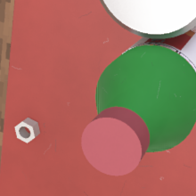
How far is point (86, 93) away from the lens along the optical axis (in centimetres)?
41.6

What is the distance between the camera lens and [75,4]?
1.272 ft

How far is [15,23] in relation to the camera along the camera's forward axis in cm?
41.8

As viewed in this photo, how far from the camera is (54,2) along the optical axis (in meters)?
0.394

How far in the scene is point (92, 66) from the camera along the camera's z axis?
15.87 inches

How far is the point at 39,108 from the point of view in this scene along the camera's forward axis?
0.442 m

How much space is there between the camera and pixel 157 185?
1.386ft

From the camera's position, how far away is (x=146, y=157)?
416 millimetres
